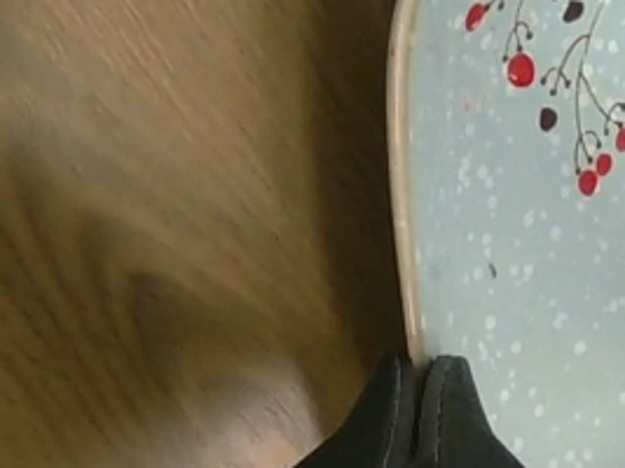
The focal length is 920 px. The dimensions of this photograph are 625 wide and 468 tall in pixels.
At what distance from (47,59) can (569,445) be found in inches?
4.69

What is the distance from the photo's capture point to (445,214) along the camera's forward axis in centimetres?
16.1

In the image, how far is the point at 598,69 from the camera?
0.557ft

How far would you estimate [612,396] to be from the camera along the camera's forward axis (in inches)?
7.23

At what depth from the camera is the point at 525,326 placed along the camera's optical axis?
0.173 metres

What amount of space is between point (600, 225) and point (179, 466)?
3.60 inches

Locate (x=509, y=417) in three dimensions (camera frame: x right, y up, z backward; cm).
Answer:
(3.8, -3.6, -17.3)

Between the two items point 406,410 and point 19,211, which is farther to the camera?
point 19,211

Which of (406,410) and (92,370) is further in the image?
(92,370)

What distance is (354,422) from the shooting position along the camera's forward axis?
11.4 cm

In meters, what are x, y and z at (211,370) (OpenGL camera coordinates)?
(-0.016, -0.023, -0.158)

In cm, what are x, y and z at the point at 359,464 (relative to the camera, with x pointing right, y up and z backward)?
(0.5, -2.5, -9.9)

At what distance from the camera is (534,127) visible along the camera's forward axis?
166 mm

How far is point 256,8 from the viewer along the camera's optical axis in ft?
0.499

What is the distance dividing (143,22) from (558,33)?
7.2cm

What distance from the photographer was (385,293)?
0.555 ft

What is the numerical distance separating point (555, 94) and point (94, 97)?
81 millimetres

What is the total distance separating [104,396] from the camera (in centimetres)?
15.1

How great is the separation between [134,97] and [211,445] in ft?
0.194

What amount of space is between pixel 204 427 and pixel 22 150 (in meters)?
0.053
